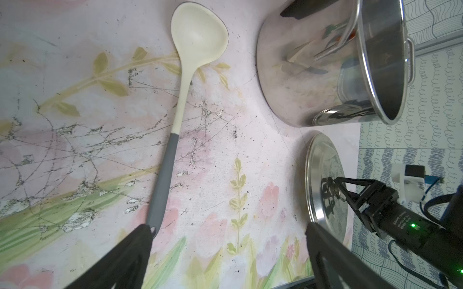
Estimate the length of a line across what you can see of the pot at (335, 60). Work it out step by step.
Real span ~ 32.5 cm
Edges: (256, 63), (413, 63)
Span in the image = 413 - 256 = 157 px
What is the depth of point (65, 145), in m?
0.170
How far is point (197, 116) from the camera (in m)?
0.254
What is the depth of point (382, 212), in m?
0.299
